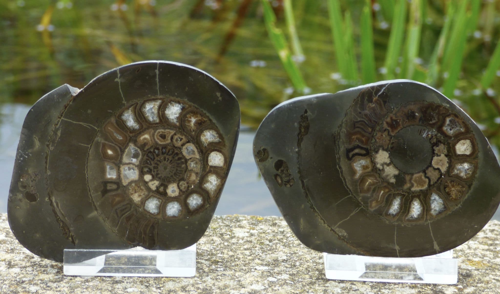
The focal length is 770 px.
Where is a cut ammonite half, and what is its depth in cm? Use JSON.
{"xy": [123, 161], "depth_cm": 25.3}
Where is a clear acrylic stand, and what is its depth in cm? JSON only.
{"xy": [393, 269], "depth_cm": 26.1}
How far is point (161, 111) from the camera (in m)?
0.249
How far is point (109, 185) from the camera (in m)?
0.255
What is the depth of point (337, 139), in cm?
25.0
